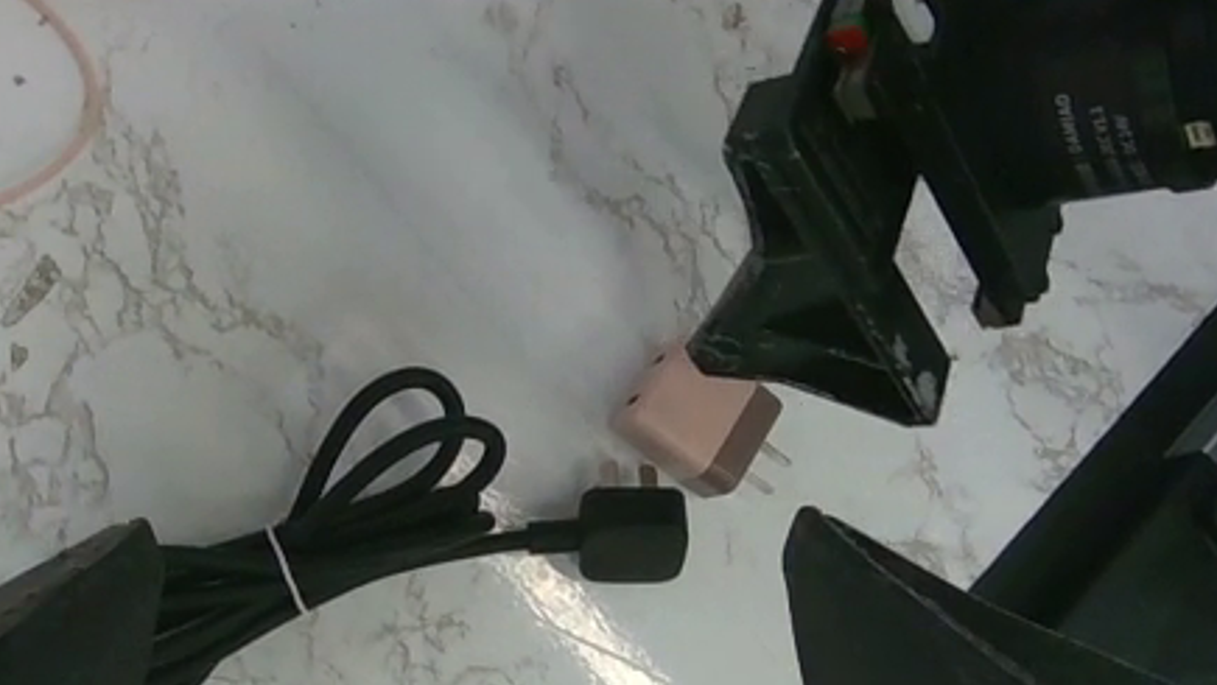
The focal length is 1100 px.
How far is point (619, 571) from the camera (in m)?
0.365
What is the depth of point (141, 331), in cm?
35.6
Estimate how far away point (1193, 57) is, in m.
0.210
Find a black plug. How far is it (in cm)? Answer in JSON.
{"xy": [636, 524], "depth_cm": 35.1}
